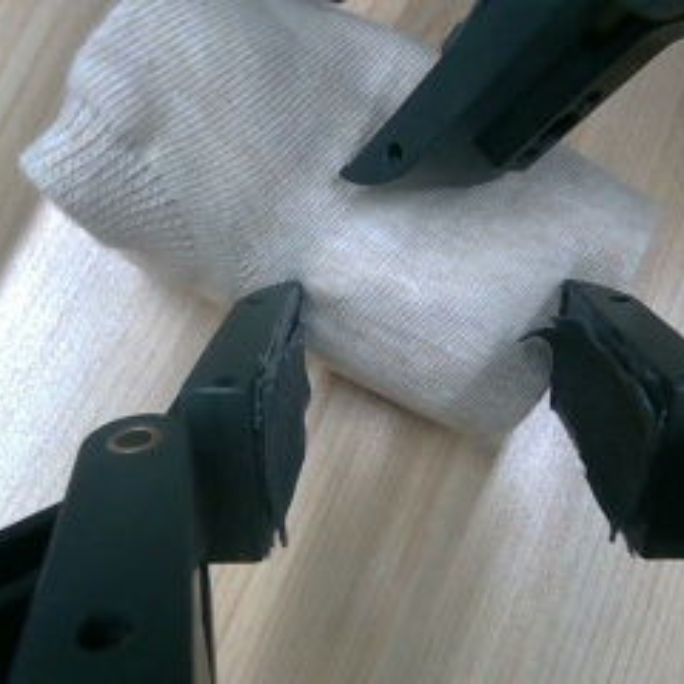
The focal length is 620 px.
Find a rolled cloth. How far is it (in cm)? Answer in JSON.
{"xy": [354, 240], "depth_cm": 9.7}
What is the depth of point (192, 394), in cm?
6.7
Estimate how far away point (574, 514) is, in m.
0.123
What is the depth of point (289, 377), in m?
0.082
